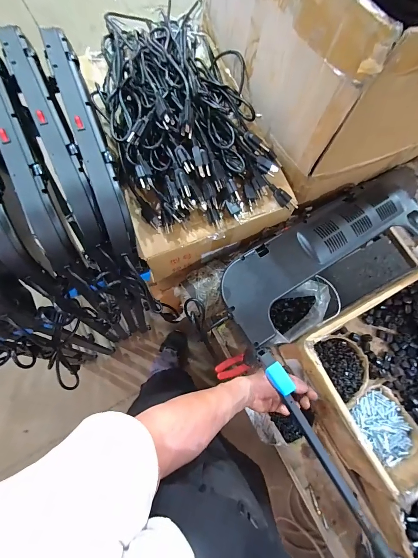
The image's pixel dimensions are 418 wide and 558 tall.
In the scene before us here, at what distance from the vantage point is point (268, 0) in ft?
1.569

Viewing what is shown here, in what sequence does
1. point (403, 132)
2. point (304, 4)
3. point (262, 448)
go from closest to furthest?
point (304, 4) → point (403, 132) → point (262, 448)

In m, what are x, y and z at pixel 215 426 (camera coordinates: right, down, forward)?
(0.011, 0.255, 0.480)

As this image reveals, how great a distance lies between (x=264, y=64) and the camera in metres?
0.551

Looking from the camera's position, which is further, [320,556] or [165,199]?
[320,556]

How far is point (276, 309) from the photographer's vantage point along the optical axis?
705 mm

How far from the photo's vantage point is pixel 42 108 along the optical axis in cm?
46.6

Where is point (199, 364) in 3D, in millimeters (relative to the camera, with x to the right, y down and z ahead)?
(-50, 428, 1391)

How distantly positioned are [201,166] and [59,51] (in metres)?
0.324

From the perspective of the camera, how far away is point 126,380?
4.546ft

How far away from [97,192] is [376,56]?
1.366 feet

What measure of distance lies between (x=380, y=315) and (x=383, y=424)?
10.89 inches

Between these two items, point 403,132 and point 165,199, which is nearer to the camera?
point 165,199

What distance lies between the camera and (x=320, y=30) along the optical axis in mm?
413

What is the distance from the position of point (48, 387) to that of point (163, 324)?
0.619 metres

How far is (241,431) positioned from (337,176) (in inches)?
48.77

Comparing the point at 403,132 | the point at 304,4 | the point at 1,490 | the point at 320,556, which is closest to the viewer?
the point at 1,490

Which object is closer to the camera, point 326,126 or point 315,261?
point 326,126

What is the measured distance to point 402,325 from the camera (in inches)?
30.08

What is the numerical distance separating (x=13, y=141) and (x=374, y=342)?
91.2 centimetres

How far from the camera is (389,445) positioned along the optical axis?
0.622 m

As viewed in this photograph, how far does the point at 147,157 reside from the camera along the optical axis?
52.8 centimetres

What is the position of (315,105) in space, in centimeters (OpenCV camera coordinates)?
(17.7, -28.8, 47.7)
